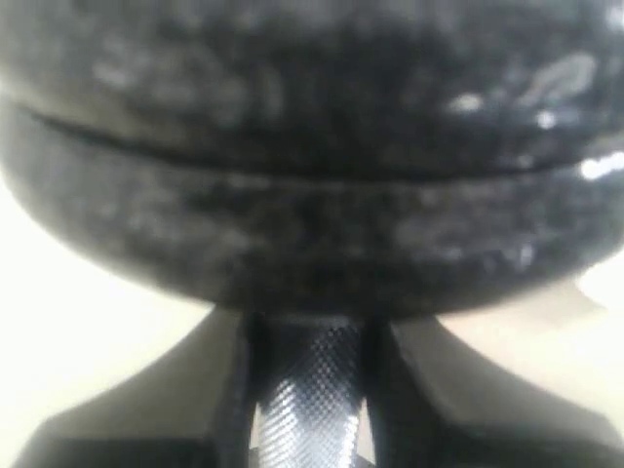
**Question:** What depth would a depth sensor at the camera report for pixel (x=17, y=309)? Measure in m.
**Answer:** 0.197

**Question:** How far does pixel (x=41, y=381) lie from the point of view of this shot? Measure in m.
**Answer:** 0.202

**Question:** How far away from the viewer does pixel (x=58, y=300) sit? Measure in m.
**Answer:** 0.199

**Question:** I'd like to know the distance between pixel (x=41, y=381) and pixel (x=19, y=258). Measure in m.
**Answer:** 0.052

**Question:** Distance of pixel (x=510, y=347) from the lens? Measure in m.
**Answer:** 0.231

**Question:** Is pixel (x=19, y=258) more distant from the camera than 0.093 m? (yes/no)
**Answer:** yes

